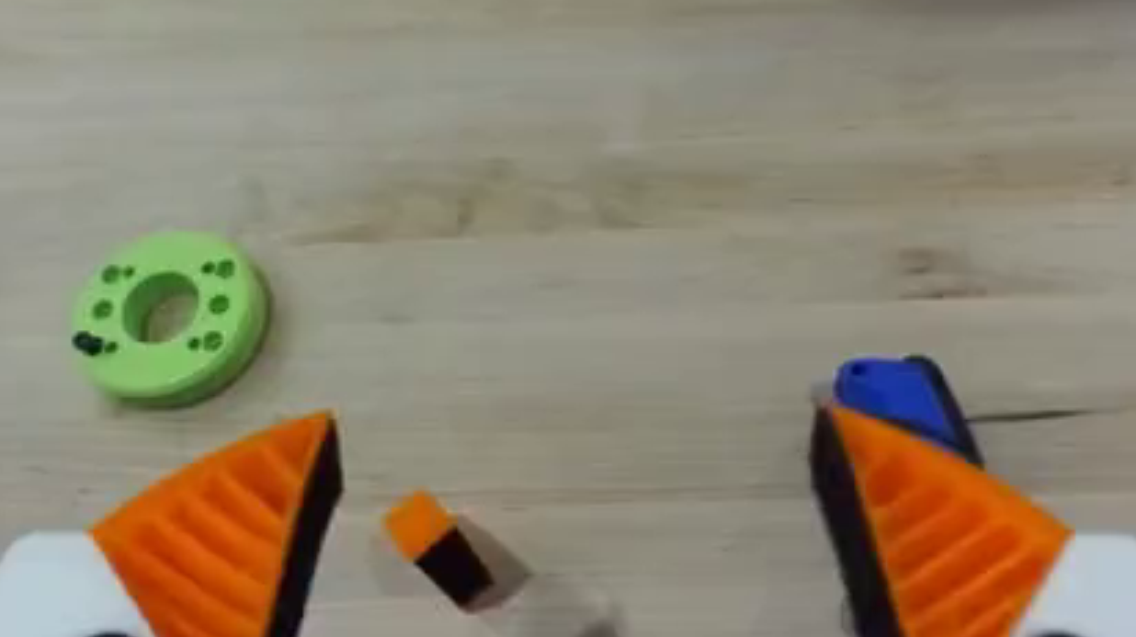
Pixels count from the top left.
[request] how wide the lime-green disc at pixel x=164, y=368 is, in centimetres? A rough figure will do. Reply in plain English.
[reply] A gripper closing on the lime-green disc at pixel x=164, y=368 needs an opening of about 9 centimetres.
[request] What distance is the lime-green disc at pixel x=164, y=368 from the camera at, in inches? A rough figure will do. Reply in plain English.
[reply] Along the camera's viewing axis, the lime-green disc at pixel x=164, y=368 is 18 inches out.
